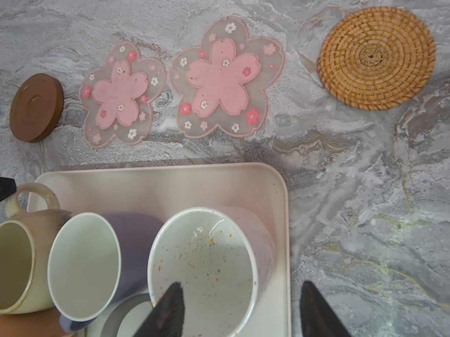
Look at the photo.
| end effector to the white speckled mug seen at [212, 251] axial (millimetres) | 134 |
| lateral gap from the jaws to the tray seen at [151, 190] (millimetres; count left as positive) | +108 |
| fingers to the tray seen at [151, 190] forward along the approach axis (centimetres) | 20.0 |
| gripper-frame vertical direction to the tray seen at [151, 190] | down |
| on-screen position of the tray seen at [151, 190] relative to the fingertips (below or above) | above |
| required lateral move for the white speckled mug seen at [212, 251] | left |
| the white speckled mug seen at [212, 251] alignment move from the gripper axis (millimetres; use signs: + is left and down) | [+27, +120] |
